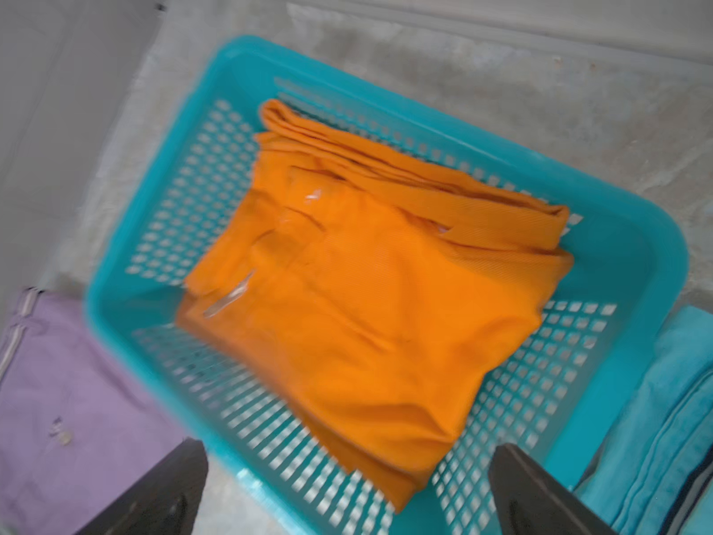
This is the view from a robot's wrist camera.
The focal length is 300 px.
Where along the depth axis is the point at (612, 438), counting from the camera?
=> 21.8 centimetres
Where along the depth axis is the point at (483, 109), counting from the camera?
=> 30.5 centimetres
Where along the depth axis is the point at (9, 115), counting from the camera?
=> 39.8 centimetres
